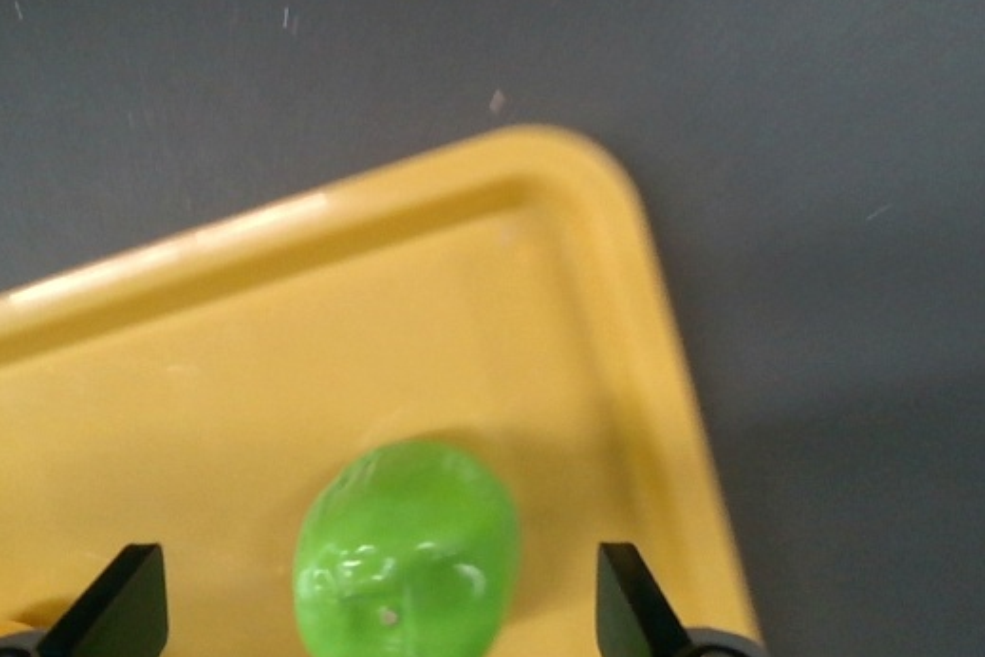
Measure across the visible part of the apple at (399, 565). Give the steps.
True size ≈ 6.4 cm
Opposite edges: (300, 532), (507, 601)
Size in pixels = √((507 - 300)² + (601 - 532)²) = 218 px
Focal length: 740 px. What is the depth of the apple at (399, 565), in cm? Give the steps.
Depth = focal length × true size / size in pixels = 740 × 6.4 / 218 = 21.7 cm
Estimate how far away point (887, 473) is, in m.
0.254
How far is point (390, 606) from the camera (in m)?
0.201
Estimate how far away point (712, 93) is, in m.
0.245
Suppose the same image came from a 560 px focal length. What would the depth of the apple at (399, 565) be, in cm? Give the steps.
Depth = focal length × true size / size in pixels = 560 × 6.4 / 218 = 16.4 cm
